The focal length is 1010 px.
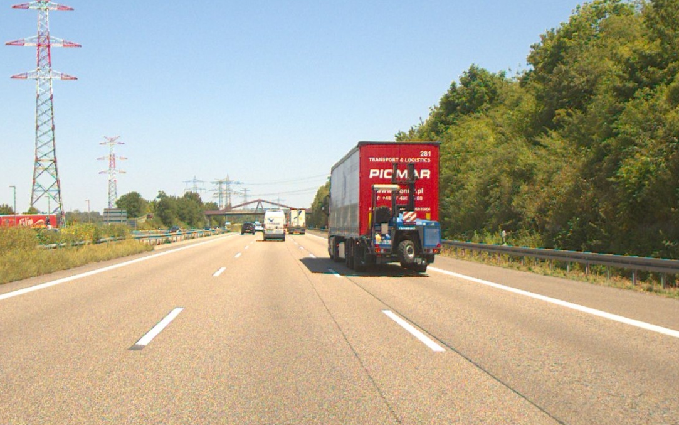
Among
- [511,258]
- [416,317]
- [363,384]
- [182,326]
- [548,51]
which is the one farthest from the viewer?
[548,51]

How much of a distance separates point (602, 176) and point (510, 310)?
22.8m

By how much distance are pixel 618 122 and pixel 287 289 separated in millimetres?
18874

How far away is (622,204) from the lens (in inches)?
1375

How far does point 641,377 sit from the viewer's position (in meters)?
10.6

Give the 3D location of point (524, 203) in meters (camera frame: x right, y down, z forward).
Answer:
(9.04, -0.40, 50.21)

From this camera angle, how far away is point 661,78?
38749mm

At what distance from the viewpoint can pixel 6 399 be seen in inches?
340

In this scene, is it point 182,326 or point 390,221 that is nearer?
point 182,326

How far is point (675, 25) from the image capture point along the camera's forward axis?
123 ft

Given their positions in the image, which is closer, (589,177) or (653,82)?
(653,82)

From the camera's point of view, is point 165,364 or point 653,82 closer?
point 165,364

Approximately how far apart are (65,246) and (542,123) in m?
31.7

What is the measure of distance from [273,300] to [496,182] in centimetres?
3682

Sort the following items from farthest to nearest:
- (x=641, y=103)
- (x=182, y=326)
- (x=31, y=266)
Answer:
(x=641, y=103) > (x=31, y=266) > (x=182, y=326)

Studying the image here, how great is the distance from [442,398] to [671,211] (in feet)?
79.2

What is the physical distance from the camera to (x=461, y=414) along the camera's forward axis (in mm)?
8193

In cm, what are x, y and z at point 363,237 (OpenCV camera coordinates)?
(73, 74, 3094)

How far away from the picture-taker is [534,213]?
4711 cm

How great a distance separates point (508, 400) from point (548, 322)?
736 centimetres

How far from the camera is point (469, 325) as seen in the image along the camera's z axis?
1565cm

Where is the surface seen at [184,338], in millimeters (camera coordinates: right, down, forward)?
(-2082, 1608, 13502)

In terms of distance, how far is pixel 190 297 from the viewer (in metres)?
20.6
